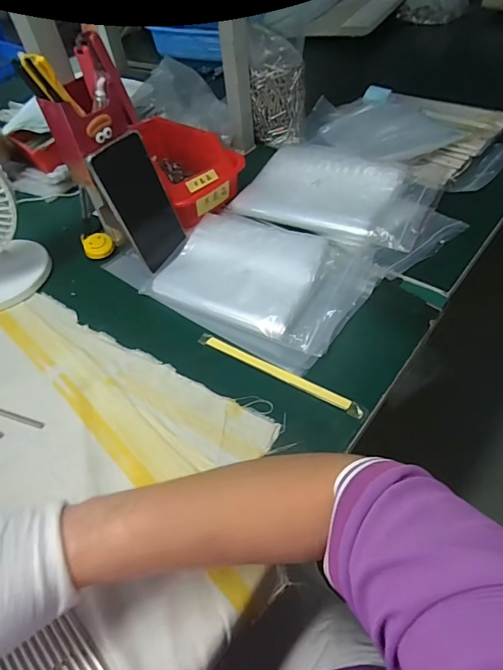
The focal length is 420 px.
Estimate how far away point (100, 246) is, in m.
0.60
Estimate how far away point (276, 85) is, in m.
0.67
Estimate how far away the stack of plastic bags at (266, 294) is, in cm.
52.5
